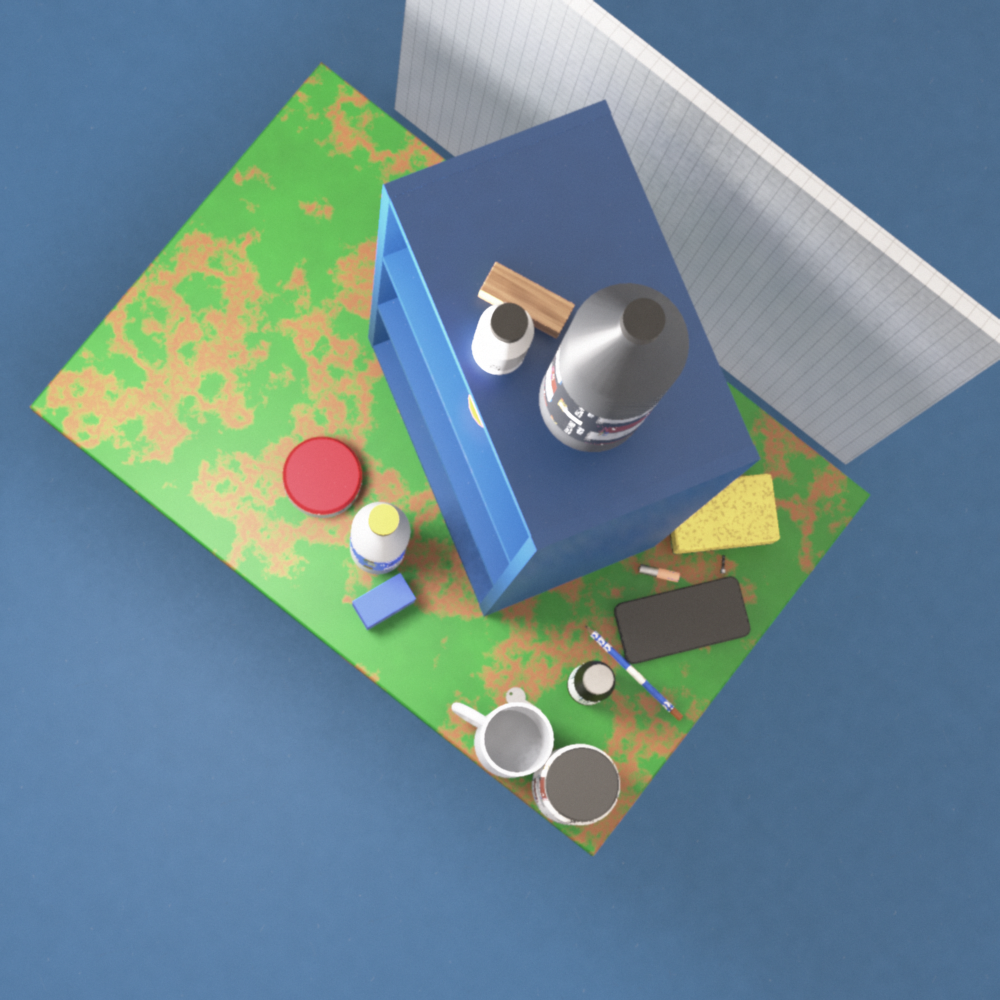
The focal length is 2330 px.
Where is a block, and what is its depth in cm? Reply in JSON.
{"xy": [383, 601], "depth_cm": 246.3}
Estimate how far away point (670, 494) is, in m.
1.916
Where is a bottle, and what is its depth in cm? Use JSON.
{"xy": [613, 366], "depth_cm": 165.9}
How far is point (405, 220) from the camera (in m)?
1.931
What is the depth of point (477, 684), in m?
2.501
